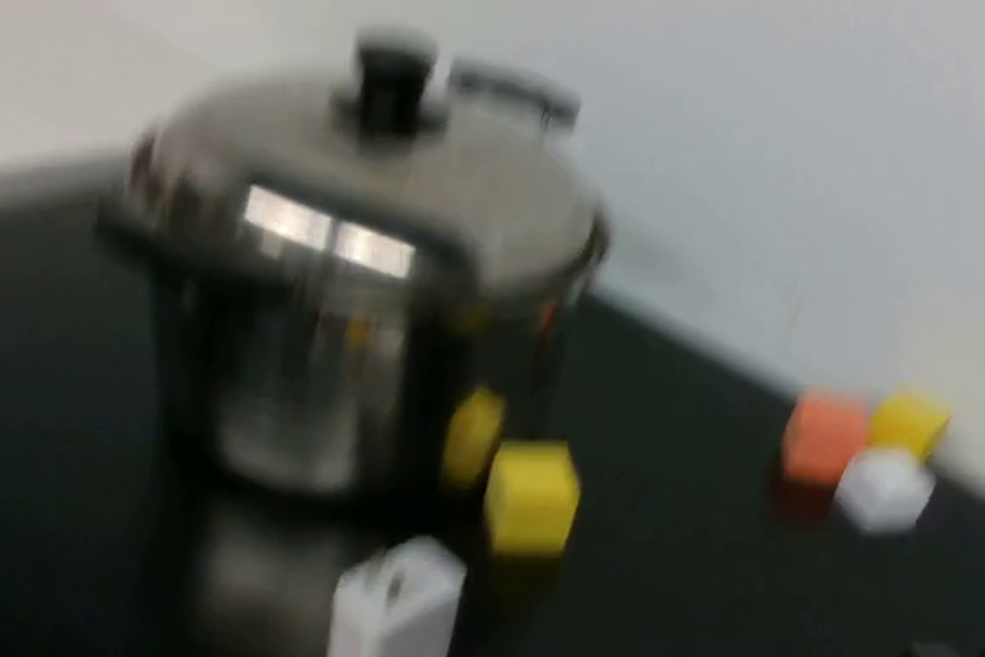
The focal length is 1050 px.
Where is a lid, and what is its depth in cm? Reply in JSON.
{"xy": [375, 189], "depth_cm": 45.0}
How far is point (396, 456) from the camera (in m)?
0.499
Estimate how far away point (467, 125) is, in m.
0.532
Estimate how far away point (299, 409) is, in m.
0.478
